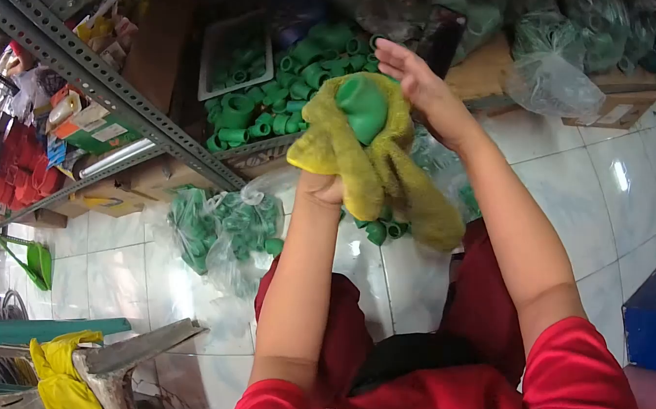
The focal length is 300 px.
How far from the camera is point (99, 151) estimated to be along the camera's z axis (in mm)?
628

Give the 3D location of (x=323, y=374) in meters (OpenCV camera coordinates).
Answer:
(-0.003, 0.243, 0.380)

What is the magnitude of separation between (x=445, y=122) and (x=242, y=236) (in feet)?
2.218

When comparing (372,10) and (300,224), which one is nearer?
(300,224)

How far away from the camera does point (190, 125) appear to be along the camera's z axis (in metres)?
0.664

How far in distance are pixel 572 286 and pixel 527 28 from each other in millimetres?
582

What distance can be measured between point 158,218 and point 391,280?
0.758 meters

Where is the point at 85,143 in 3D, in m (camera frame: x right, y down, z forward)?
(-0.627, -0.155, 0.580)

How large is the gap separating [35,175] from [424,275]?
1206mm

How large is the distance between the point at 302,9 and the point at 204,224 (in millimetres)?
640

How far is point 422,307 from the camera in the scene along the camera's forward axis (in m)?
0.757

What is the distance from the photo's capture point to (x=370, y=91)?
0.284 metres

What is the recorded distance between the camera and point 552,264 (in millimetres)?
244

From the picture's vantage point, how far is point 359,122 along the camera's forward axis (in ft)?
0.951

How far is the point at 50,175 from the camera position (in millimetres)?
602

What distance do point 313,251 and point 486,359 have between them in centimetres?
31.1

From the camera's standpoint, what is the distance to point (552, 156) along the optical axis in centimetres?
83.2

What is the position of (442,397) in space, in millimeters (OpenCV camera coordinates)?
(117, 192, 238)

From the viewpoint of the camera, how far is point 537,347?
0.673ft
